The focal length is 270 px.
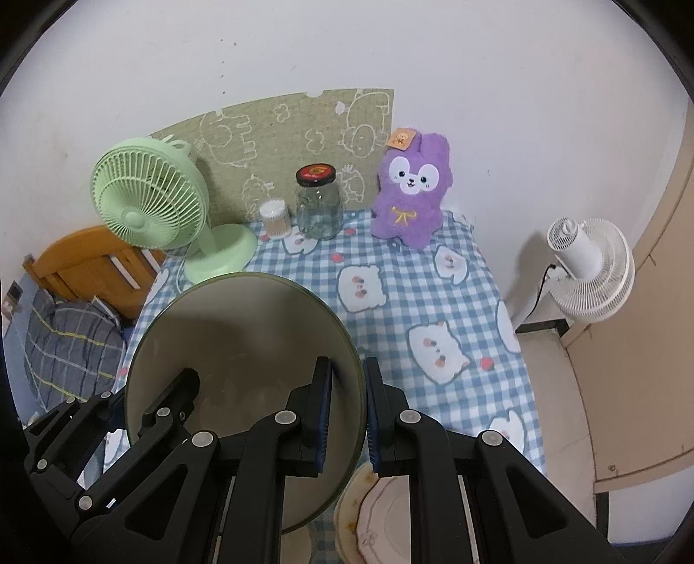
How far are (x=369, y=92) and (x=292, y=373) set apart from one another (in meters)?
0.465

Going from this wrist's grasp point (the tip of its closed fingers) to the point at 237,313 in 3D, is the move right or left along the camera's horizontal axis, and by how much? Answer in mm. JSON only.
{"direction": "left", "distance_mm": 60}

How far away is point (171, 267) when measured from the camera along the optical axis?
514mm

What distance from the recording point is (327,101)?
37.9cm

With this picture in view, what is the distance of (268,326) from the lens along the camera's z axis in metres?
0.139

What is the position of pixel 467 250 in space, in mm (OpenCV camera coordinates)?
(245, -96, 489)

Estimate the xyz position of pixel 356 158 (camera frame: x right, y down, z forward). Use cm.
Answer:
(2.3, -27.5, 47.7)

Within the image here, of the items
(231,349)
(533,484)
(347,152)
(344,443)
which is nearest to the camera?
(533,484)

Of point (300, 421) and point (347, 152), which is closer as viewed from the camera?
point (300, 421)

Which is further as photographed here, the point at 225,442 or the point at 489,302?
the point at 489,302

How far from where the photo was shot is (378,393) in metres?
0.090

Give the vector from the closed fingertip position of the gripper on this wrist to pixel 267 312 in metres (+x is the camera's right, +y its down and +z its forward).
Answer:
(-0.041, -0.029, 0.005)

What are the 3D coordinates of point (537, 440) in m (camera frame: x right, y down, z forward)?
(0.277, 0.204, 0.269)

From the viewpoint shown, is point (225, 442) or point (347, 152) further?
point (347, 152)

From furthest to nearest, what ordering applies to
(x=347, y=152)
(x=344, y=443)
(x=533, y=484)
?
(x=347, y=152) > (x=344, y=443) > (x=533, y=484)

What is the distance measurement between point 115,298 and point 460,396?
3.647 feet

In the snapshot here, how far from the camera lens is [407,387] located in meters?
0.343

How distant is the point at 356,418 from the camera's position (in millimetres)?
94

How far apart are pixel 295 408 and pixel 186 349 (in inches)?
3.49

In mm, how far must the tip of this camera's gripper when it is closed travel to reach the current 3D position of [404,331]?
283

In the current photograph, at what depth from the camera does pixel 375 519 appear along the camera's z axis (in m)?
0.211

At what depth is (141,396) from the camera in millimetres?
106

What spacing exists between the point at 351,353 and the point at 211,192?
1.853 feet

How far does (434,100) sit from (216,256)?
0.520 metres

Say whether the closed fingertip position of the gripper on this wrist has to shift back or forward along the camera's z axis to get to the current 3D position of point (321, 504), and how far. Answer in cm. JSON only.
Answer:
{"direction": "back", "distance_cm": 5.2}

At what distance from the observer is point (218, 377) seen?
146 millimetres

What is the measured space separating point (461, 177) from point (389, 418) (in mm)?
578
